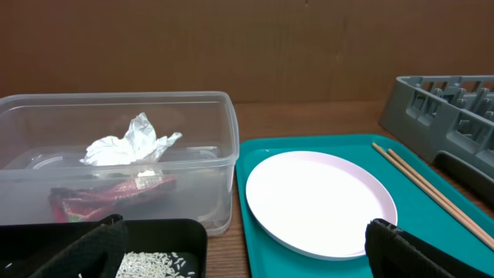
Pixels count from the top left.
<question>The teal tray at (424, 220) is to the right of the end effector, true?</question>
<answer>yes</answer>
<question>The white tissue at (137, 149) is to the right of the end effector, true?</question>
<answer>no</answer>
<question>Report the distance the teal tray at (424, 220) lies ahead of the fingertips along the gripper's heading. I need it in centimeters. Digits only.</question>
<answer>17.1</answer>
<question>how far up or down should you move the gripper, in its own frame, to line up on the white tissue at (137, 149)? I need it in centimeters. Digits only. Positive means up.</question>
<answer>-9.1</answer>
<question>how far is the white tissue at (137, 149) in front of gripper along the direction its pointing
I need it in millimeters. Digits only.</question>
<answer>231</answer>
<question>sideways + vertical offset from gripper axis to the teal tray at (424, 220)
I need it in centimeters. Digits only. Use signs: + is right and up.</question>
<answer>22.8, -16.2</answer>
